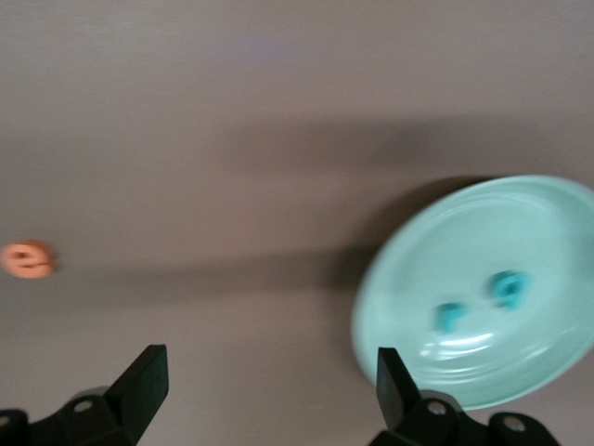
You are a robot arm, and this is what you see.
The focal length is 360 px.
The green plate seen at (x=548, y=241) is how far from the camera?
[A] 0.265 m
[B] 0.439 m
[A]
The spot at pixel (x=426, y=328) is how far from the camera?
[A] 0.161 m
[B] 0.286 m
[B]
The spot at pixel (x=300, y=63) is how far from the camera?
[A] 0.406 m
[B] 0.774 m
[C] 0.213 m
[C]
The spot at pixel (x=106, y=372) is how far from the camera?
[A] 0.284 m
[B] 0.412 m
[A]
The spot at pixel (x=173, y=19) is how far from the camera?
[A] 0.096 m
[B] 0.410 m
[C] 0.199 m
[C]
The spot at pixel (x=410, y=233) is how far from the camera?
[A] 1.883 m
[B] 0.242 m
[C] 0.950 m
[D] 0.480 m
[B]
